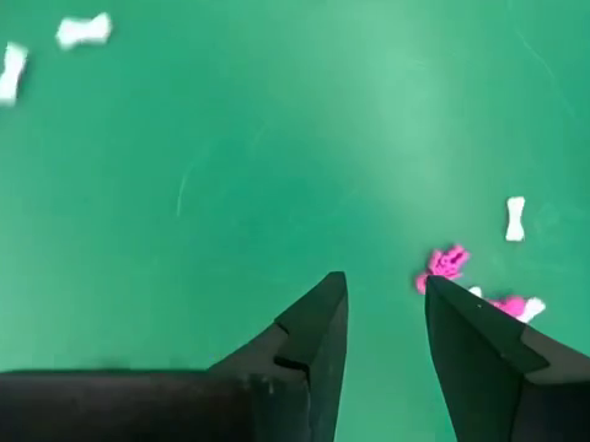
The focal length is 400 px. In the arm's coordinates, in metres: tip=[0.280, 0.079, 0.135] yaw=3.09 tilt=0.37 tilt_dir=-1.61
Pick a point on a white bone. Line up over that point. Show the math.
White bone: at (80, 31)
Going straight down, the gripper lands at: (371, 255)
Gap right in the picture ≈ -0.166 m
Gap up in the picture ≈ 0.128 m
Picture right, in the arm's axes = (cos(yaw), sin(yaw)) = (cos(3.09), sin(3.09)) = (-0.999, 0.052)
Picture up, in the arm's axes = (-sin(yaw), cos(yaw)) = (-0.052, -0.999)
Move = gap right × picture right + gap up × picture up = -0.166 × (-0.999, 0.052) + 0.128 × (-0.052, -0.999) = (0.159, -0.137) m
New position = tip + move = (0.280, 0.079) + (0.159, -0.137) = (0.439, -0.058) m
Distance to move = √(0.159² + (-0.137)²) = 0.210 m
Lined up already (within 0.02 m)? 0.210 ≥ 0.02, so no
